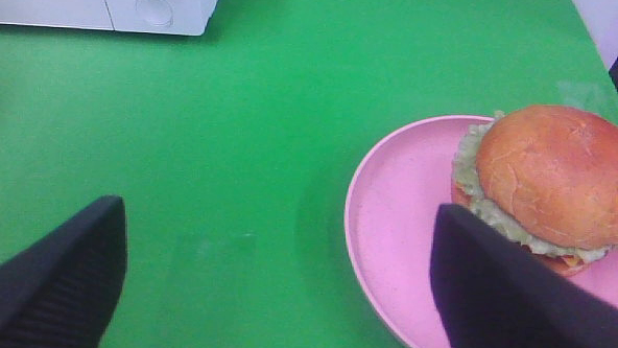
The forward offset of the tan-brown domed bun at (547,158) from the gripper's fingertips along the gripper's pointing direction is 7.3 in.
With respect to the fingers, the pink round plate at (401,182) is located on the right.
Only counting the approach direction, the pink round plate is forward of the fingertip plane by 10.3 in.
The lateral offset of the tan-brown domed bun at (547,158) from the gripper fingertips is 6.5 in right.
